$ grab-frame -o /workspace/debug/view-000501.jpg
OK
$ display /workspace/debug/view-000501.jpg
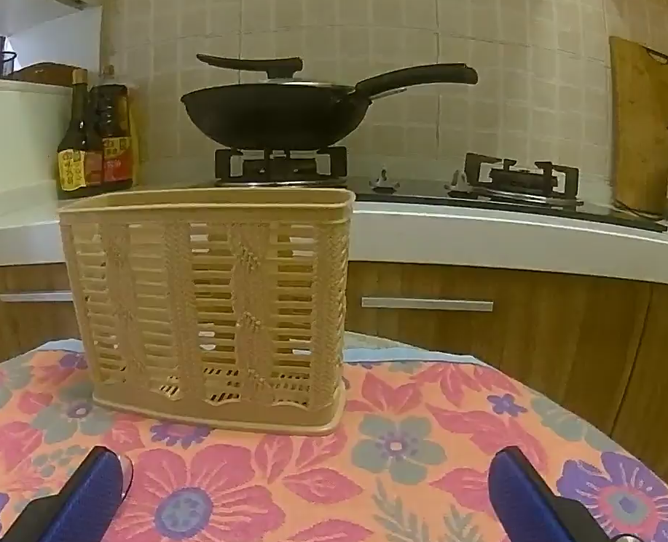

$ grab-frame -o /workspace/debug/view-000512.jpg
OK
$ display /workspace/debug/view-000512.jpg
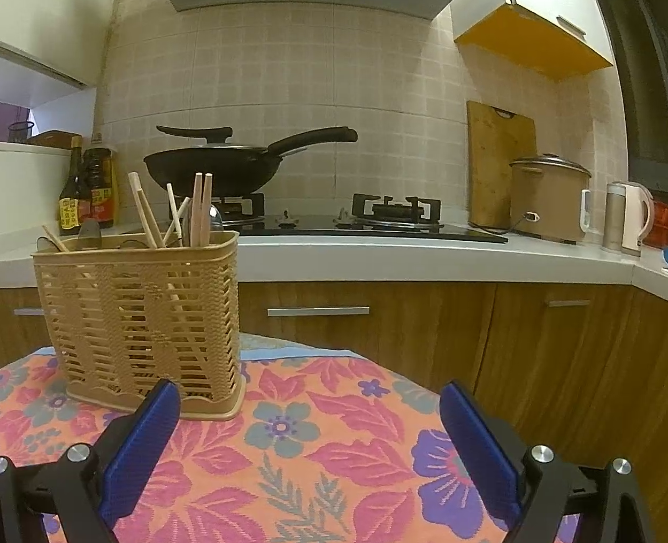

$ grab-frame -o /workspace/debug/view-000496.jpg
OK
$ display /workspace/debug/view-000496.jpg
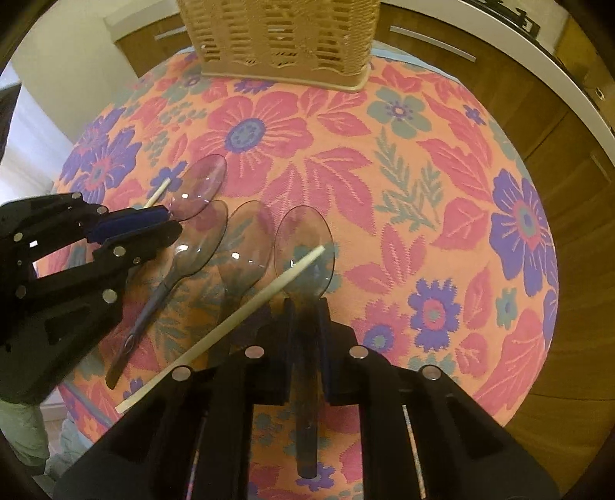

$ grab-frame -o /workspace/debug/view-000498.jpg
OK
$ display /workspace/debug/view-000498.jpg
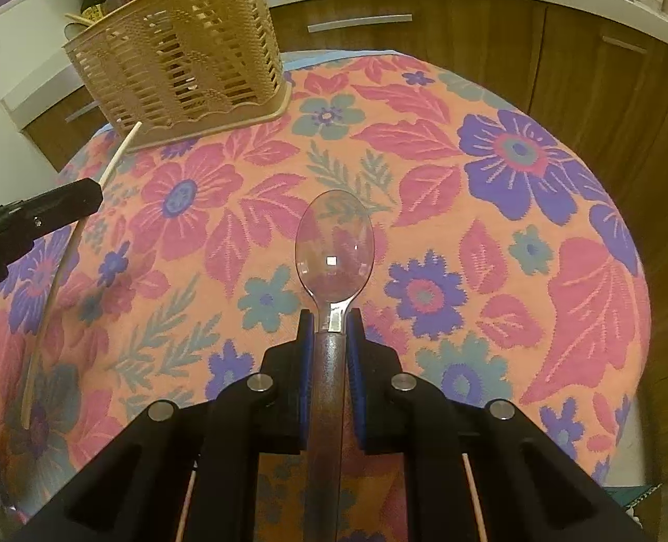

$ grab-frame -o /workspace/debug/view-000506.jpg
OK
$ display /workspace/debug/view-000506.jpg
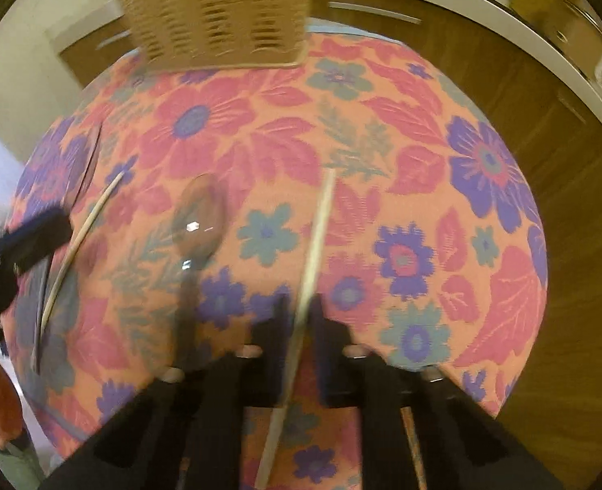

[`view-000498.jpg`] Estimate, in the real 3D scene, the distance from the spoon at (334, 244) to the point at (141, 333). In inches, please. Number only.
5.2
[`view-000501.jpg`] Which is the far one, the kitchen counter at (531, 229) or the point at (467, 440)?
kitchen counter at (531, 229)
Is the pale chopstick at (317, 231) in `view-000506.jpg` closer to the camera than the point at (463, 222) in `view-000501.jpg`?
Yes
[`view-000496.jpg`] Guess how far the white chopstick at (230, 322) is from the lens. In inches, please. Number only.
5.0
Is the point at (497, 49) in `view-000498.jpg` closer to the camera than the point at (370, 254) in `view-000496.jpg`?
No
